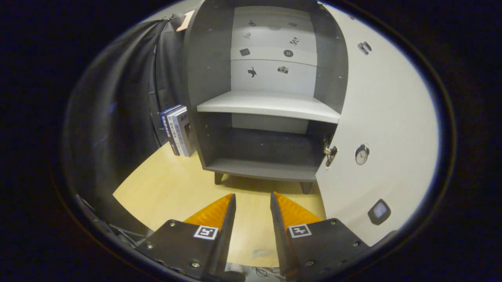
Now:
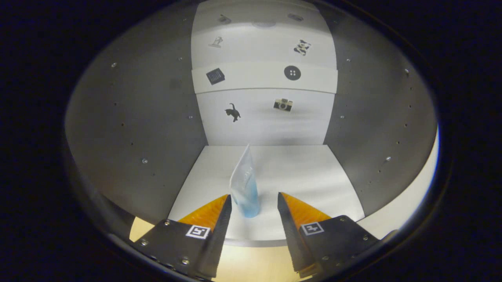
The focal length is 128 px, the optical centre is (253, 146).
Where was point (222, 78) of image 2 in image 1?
[248, 53]
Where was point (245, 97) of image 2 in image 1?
[260, 64]
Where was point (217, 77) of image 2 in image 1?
[245, 52]
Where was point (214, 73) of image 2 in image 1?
[244, 50]
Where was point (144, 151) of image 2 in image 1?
[207, 66]
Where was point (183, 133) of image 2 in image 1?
[222, 74]
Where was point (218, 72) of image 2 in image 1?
[246, 50]
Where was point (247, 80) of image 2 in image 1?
[262, 55]
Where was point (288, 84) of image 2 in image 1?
[285, 59]
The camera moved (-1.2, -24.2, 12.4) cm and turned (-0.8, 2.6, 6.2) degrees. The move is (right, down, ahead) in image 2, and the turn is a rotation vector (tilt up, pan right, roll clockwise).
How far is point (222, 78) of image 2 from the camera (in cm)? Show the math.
Same point in image 1: (248, 53)
Lens distortion: too large to triangulate
Estimated depth ≈ 24.3 cm
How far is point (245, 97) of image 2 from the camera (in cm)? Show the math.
Same point in image 1: (260, 64)
Lens distortion: too large to triangulate
Estimated depth ≈ 27.1 cm
